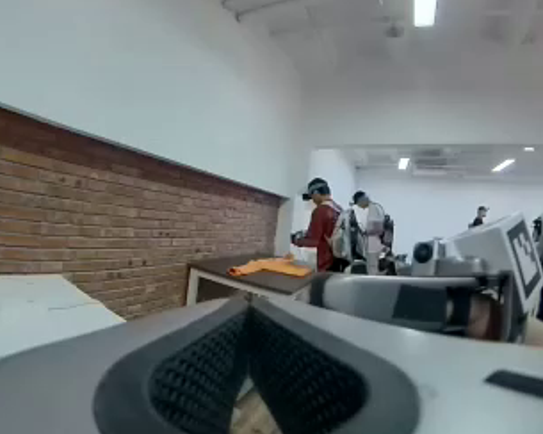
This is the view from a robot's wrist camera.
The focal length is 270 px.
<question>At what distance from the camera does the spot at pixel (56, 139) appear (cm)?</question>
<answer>97 centimetres</answer>
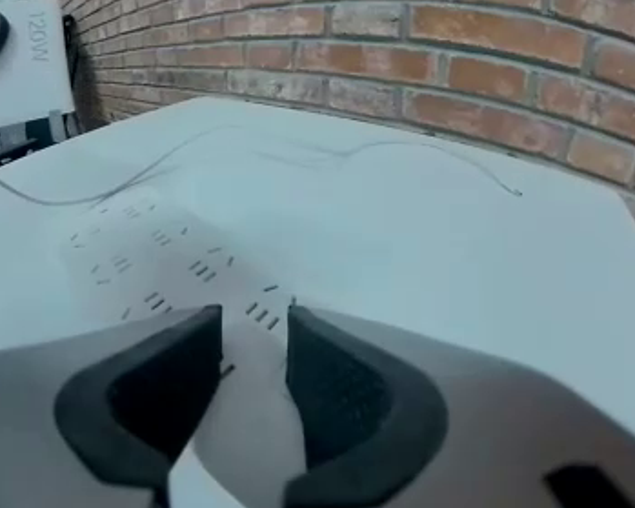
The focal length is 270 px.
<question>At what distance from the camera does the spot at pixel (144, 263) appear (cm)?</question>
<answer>18 centimetres</answer>
